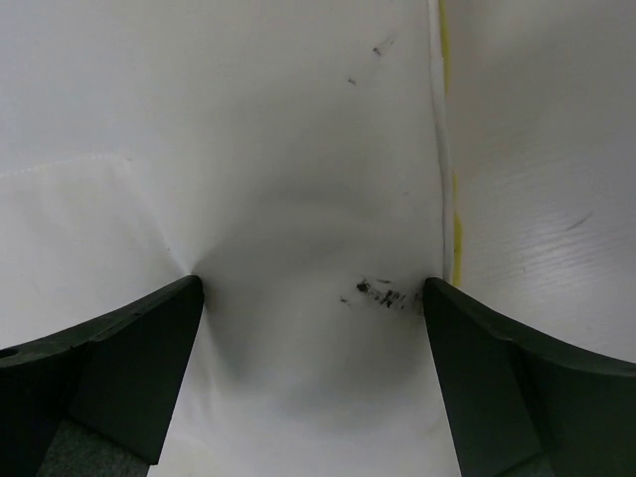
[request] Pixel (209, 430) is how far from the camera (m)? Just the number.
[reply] 0.170
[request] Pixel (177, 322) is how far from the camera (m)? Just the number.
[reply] 0.122
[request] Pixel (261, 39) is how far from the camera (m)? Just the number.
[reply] 0.127
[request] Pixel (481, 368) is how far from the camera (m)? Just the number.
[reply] 0.092
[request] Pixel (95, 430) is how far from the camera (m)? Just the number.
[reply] 0.079
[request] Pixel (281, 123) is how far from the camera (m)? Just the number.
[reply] 0.132
